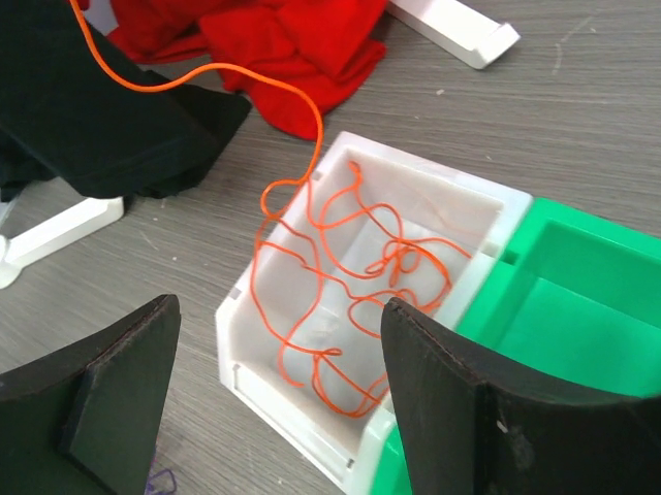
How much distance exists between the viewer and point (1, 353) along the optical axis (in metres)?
0.425

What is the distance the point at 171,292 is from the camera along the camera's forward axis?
38.2cm

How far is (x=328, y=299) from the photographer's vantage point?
32.8cm

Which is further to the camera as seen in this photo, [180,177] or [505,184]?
[180,177]

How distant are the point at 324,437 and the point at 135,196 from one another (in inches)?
12.77

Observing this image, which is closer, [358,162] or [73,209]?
[358,162]

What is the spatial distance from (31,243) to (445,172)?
0.432 metres

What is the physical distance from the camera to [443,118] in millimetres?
360

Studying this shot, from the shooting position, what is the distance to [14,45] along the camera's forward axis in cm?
19.2

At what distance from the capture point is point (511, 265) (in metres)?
0.220

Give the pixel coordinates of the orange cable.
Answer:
(350, 259)

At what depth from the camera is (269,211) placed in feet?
1.231

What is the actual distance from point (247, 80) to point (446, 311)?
320mm

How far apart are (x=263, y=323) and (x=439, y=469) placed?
20.0 centimetres

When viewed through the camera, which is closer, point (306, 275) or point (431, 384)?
point (431, 384)

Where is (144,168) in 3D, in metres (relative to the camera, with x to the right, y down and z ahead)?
(-0.110, -0.047, 0.255)

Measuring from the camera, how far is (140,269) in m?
0.405

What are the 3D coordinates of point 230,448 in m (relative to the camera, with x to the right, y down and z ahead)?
(-0.071, 0.142, 0.308)
